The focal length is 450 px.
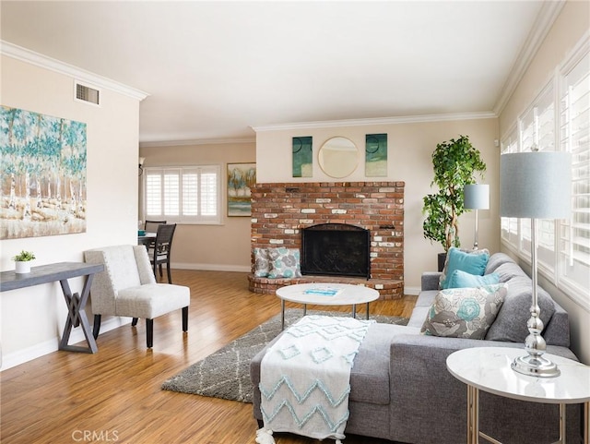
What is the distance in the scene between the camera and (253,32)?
10.8 ft

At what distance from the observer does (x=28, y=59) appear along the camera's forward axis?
3.71m

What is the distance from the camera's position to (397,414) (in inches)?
89.5

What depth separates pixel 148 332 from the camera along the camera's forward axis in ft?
13.1

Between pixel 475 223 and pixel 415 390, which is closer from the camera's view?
pixel 415 390

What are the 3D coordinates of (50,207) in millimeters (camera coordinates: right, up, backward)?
(-2142, 129, -3904)

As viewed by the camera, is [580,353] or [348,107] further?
[348,107]

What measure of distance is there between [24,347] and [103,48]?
99.3 inches

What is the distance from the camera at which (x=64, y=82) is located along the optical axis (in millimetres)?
4074

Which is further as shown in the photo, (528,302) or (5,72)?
(5,72)

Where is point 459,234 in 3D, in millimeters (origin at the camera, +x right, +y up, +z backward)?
(2316, -169, -6277)

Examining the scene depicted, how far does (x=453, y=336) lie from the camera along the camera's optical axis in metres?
2.37

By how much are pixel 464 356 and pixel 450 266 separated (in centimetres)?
227

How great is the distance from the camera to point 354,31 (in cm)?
328

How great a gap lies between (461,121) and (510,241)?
2.05 m

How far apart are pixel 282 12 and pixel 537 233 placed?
246 centimetres

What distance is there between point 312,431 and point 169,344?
2.13 m

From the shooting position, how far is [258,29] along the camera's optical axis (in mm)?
3227

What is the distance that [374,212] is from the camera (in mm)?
6492

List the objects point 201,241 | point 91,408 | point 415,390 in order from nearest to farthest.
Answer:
point 415,390, point 91,408, point 201,241

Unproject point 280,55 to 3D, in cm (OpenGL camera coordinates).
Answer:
(-12, 141, -379)

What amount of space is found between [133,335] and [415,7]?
3.76 metres

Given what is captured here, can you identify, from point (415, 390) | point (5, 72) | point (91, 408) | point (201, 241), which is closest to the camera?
point (415, 390)
